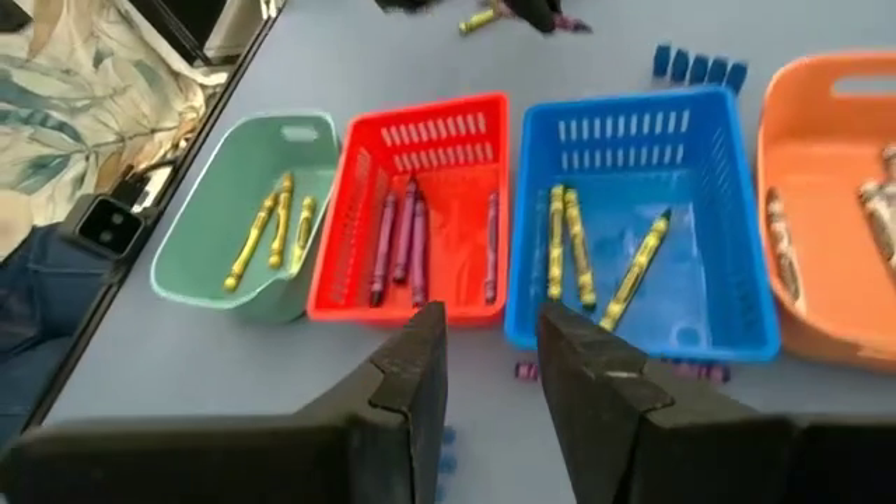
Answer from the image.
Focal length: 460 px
In this picture, the green tray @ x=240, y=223 is left of the gripper or right?
left
How far forward is the green tray, measured from the fingertips along where the gripper points (centimeters)? Number only.
25
